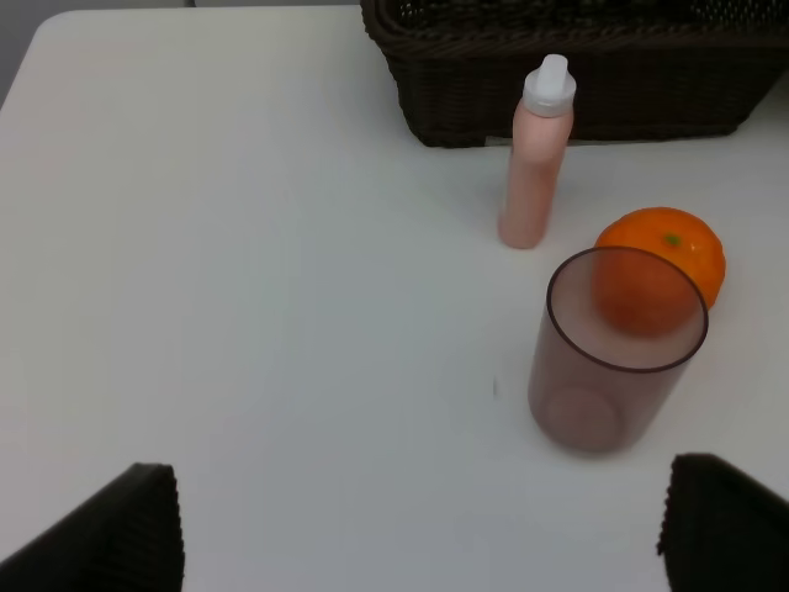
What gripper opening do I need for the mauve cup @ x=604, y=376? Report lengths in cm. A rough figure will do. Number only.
6
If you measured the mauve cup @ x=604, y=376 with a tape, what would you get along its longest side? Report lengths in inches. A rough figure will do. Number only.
4
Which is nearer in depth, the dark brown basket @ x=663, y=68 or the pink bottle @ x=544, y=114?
pink bottle
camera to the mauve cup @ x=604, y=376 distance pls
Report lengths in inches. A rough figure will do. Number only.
13
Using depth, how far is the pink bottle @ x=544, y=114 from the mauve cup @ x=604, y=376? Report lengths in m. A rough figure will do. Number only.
0.16
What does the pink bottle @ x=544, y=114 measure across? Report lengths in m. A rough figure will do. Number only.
0.03
